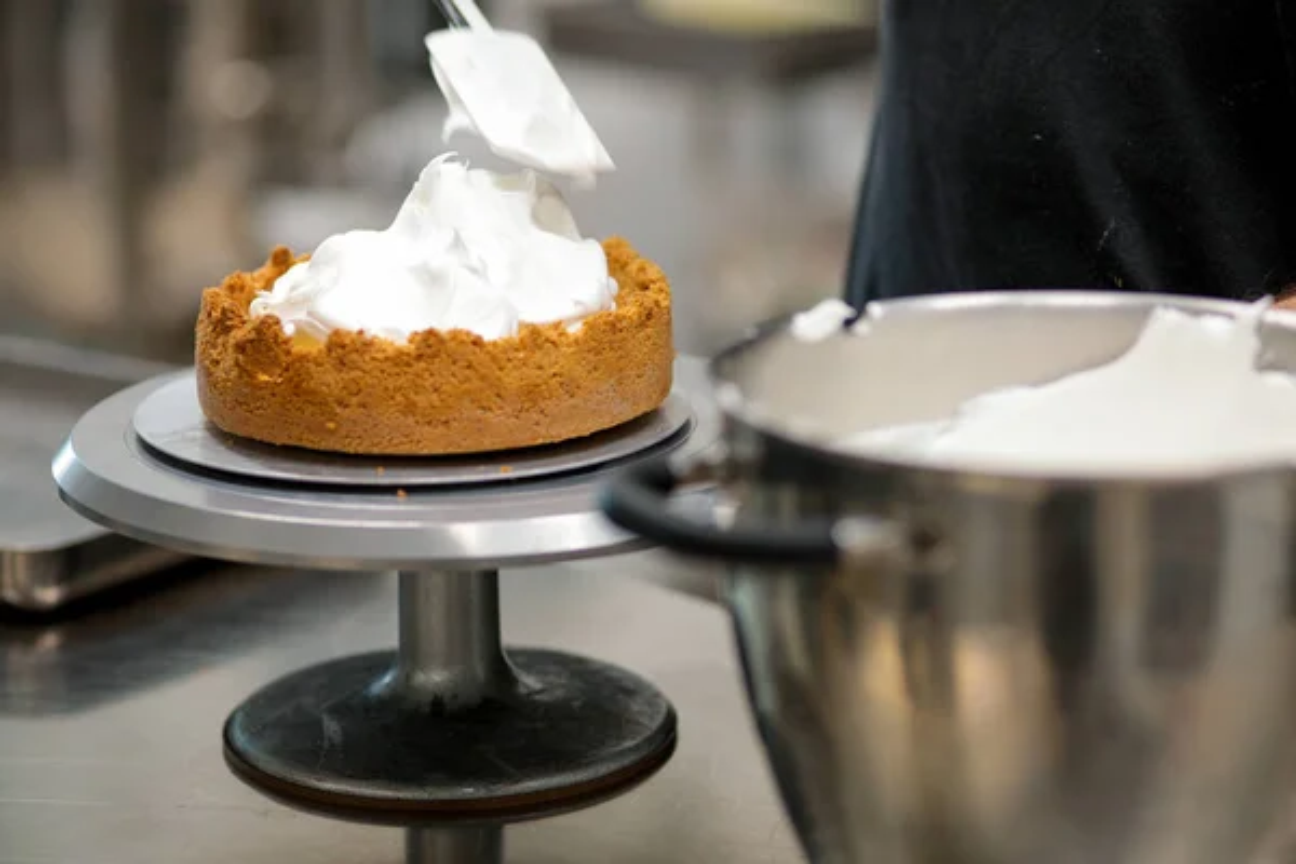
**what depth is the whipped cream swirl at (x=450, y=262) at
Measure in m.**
1.52

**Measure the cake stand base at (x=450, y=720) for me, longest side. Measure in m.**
0.21

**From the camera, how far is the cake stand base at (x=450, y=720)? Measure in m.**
1.53

